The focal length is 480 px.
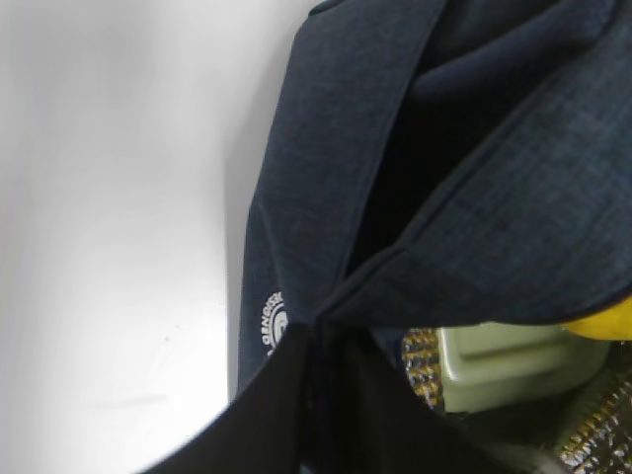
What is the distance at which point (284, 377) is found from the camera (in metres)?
0.089

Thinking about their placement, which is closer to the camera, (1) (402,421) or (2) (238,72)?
(1) (402,421)

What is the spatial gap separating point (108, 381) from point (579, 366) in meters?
0.223

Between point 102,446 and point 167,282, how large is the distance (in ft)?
0.274

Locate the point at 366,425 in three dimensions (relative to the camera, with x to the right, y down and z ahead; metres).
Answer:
(0.009, 0.036, 0.085)

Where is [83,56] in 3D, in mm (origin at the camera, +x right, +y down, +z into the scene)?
(-112, -79, 237)

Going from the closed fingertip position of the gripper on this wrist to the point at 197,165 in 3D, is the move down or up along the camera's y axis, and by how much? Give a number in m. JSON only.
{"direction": "up", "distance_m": 0.060}

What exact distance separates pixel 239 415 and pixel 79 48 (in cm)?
22.1

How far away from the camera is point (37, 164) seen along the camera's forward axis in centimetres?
23.2

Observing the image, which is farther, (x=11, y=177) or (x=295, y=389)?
(x=11, y=177)

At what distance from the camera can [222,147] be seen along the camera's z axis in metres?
0.253

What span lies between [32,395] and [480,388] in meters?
0.208

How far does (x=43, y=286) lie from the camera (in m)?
0.232

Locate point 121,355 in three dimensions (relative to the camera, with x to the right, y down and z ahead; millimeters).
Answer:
(-95, 66, 240)

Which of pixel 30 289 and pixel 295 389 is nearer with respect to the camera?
pixel 295 389

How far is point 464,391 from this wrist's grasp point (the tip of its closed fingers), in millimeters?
126

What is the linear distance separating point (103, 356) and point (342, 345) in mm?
173

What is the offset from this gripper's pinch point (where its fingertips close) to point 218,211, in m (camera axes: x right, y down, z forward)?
(-0.053, -0.036, 0.131)

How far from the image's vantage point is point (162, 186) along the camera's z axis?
24.5cm

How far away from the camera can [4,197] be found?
0.748ft

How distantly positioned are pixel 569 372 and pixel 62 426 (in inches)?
9.41

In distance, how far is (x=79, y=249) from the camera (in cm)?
23.6

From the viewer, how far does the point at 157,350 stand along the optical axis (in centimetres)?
24.4

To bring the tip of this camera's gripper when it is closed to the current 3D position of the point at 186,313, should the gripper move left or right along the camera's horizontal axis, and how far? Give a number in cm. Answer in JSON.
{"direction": "left", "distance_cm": 6.8}

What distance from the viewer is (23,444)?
229 mm
